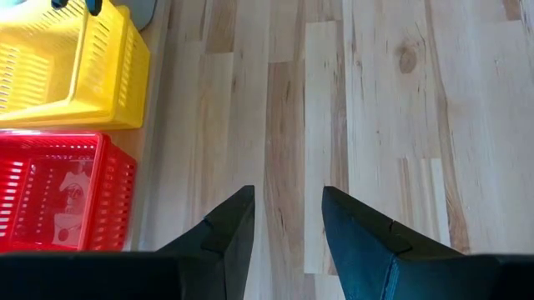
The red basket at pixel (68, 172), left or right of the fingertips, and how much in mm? 252 mm to the left
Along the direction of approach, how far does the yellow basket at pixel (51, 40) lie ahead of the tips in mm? 253 mm
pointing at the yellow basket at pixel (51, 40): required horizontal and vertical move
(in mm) 275 mm to the left, 73 mm up
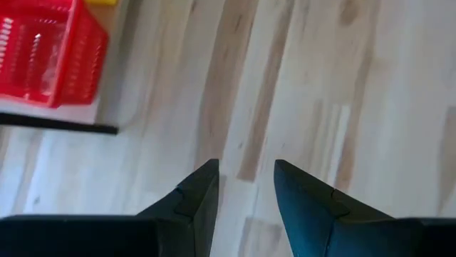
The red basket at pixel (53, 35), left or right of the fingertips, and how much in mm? 246 mm to the left
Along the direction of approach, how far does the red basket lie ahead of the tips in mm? 231 mm
